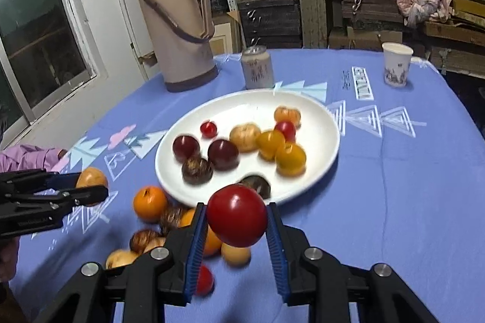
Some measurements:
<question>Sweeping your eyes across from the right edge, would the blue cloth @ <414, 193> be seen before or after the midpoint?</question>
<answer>before</answer>
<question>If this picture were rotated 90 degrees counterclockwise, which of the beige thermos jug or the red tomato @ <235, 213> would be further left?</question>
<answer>the beige thermos jug</answer>
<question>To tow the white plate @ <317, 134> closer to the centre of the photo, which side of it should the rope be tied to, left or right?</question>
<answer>left</answer>
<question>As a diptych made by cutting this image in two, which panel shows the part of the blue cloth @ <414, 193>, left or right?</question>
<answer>right</answer>
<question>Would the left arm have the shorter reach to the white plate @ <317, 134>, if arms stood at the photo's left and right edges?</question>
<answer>no</answer>
